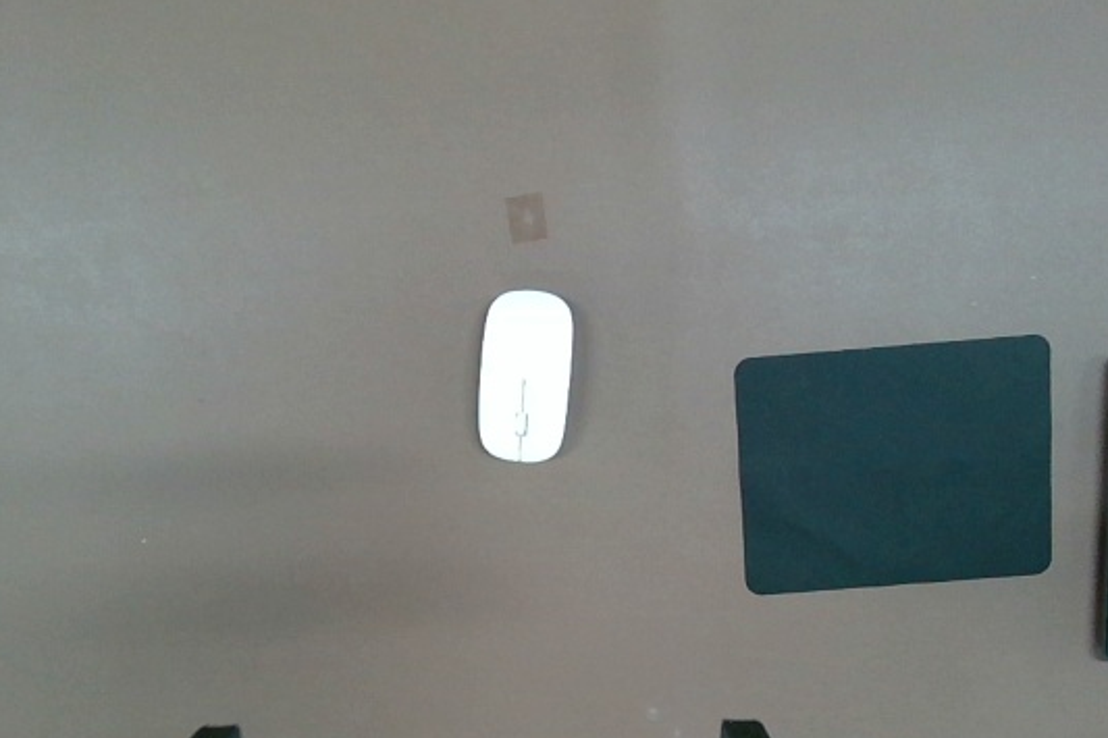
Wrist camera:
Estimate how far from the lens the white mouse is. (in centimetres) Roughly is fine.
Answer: 52 centimeters
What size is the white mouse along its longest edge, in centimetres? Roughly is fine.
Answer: 11 centimeters
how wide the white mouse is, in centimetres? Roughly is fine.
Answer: 6 centimeters
